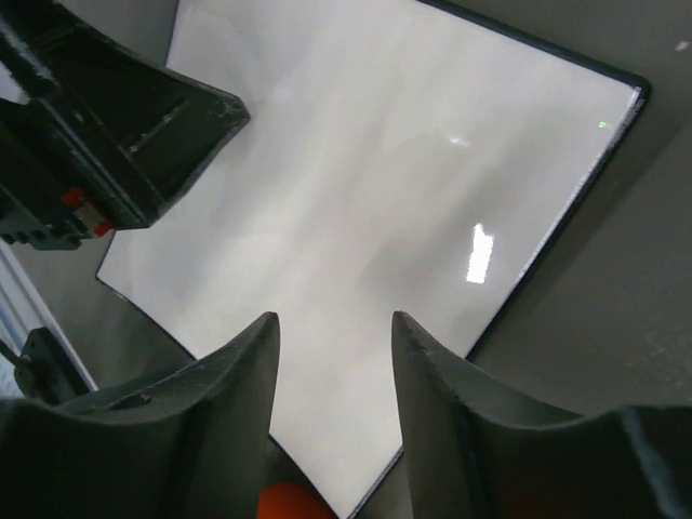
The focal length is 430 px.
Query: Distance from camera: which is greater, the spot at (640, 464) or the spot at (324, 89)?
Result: The spot at (324, 89).
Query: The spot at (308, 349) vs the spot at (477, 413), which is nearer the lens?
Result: The spot at (477, 413).
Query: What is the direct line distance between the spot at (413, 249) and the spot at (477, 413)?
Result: 0.127 m.
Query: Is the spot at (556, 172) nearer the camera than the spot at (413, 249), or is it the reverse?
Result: The spot at (556, 172).
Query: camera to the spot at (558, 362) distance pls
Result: 0.166 m.
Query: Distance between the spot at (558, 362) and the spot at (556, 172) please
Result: 0.074 m.
